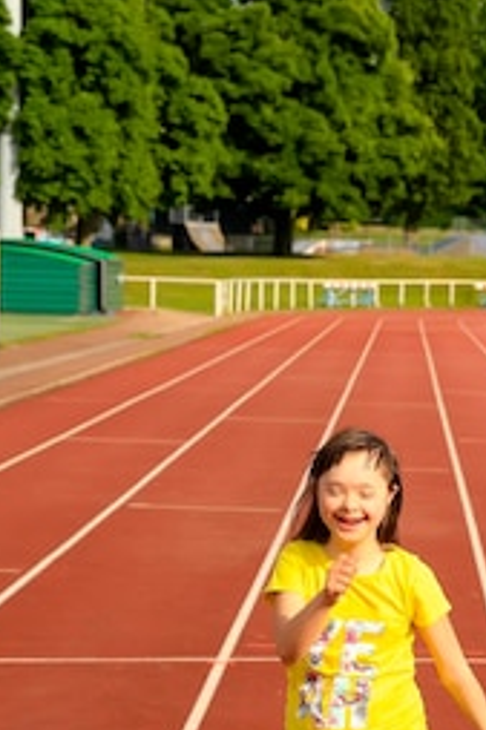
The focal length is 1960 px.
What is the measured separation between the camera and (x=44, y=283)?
4798 cm

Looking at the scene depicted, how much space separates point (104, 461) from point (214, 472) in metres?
1.25

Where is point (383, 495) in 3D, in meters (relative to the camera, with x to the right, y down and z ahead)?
(0.33, 0.31, 4.62)

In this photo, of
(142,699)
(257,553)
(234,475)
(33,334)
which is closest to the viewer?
(142,699)

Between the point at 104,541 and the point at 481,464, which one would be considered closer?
the point at 104,541

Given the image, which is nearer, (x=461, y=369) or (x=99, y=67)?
(x=461, y=369)

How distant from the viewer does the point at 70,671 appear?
10108mm

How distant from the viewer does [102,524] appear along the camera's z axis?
1537 cm

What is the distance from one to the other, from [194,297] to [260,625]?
52232 millimetres

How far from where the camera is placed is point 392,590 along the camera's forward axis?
469cm

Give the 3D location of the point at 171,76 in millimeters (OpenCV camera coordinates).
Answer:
(-2750, -11138, 77397)

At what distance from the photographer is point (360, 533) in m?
4.61

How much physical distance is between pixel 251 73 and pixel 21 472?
63.7 metres

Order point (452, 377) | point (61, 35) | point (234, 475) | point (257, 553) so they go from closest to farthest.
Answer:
point (257, 553)
point (234, 475)
point (452, 377)
point (61, 35)

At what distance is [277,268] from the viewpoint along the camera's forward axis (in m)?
78.6

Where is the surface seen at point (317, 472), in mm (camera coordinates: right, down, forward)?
(180, 259, 4708)

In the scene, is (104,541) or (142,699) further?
(104,541)

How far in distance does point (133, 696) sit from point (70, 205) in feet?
189

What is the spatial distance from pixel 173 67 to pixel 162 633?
66.8 metres

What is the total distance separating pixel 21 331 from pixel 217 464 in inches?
832

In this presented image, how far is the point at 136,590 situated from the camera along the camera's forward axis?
12521 mm

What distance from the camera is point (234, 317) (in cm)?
5405

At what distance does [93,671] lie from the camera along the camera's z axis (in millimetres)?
10109
